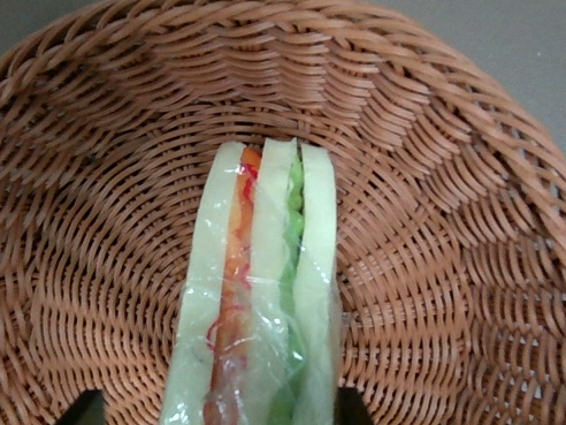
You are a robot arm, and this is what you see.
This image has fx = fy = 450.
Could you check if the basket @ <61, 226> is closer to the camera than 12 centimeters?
no
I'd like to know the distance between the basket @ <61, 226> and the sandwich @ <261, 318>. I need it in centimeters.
11.9 centimeters
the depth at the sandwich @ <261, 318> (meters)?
0.139 meters
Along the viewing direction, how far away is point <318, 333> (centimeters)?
14.0 centimeters
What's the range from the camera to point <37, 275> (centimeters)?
20.6 centimeters
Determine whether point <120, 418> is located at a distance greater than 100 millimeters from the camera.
yes
